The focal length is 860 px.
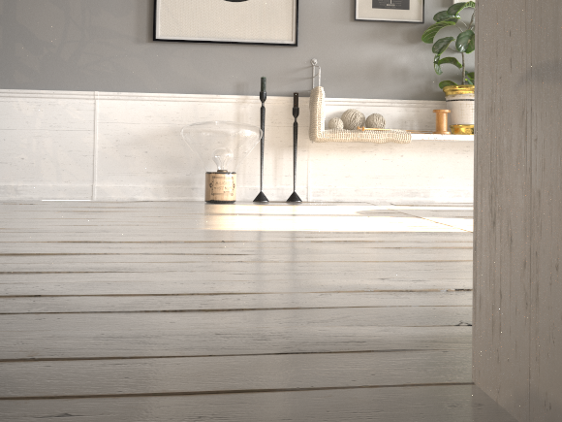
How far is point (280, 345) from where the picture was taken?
1088mm

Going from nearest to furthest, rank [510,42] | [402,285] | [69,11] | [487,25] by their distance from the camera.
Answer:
[510,42]
[487,25]
[402,285]
[69,11]

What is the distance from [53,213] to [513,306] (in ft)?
10.0

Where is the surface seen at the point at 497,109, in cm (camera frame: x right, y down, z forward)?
(21, -10, 83)

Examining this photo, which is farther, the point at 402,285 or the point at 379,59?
the point at 379,59

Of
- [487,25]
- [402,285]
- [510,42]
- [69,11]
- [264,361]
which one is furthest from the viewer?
[69,11]

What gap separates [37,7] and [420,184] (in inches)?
93.1

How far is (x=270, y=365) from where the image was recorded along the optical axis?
100cm

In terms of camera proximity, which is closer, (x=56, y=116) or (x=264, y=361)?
(x=264, y=361)

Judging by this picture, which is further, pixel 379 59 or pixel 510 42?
pixel 379 59

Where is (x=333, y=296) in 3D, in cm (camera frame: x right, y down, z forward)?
(9, 15, 149)

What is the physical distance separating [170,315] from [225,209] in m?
2.76

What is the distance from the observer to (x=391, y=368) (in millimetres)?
975

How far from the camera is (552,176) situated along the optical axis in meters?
0.69

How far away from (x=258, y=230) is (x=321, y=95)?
1.87 m

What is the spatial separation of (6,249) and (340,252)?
2.70ft

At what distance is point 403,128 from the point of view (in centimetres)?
495

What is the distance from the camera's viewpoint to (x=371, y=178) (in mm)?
4957

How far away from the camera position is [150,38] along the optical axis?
15.8 feet

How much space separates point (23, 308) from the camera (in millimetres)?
1380

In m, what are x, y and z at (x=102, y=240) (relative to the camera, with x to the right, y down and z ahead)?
(-0.50, 0.08, 2.47)

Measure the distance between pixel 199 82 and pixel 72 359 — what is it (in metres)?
3.93

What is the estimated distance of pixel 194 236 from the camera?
2602 millimetres
